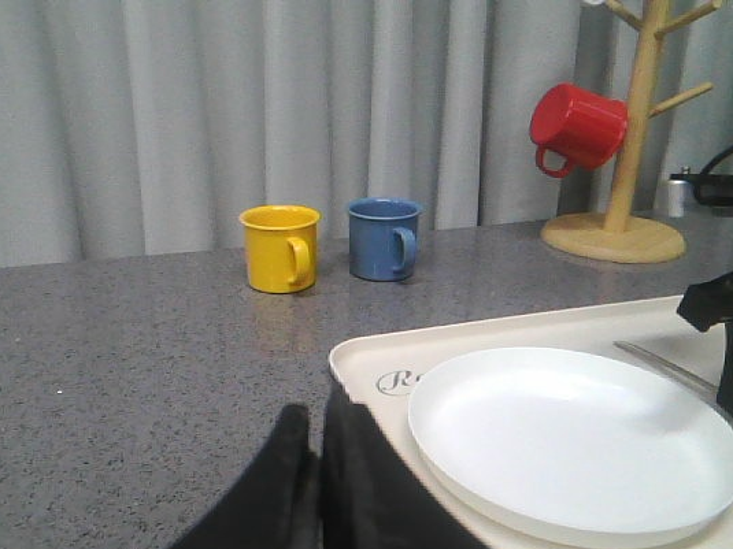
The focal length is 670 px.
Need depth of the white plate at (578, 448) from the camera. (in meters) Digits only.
0.402
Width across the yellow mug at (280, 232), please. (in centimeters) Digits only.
6.8
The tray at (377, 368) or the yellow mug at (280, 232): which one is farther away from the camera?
yellow mug
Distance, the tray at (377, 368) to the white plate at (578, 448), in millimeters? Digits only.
155
